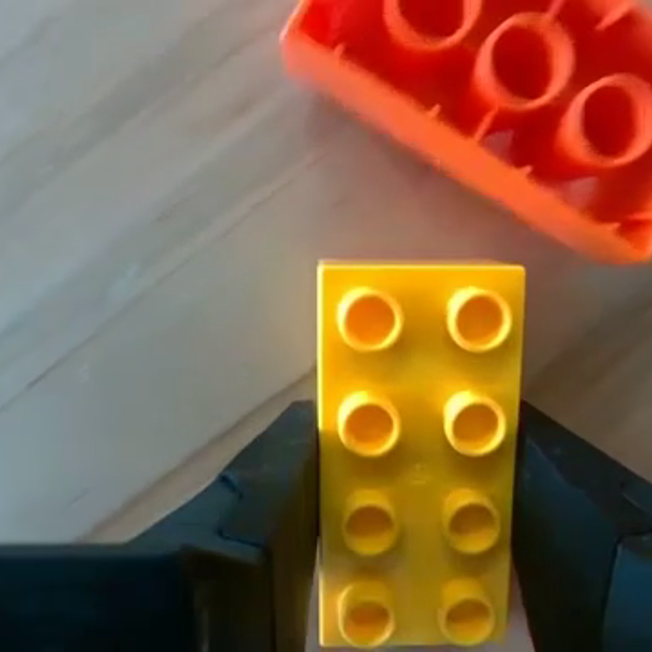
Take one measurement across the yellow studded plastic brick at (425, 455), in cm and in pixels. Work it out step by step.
Actual span ≈ 2.9 cm
Endpoints: (321, 455), (513, 455)
Apparent span = 513 − 321 = 192 px
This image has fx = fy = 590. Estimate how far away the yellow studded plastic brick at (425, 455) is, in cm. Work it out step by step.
Distance = focal length × actual span ÷ apparent span = 590 × 2.9 ÷ 192 = 8.9 cm
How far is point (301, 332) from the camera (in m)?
0.111
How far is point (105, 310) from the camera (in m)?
0.107
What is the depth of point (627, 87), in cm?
8.8
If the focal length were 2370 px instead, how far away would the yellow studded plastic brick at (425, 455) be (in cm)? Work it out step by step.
Distance = focal length × actual span ÷ apparent span = 2370 × 2.9 ÷ 192 = 35.8 cm
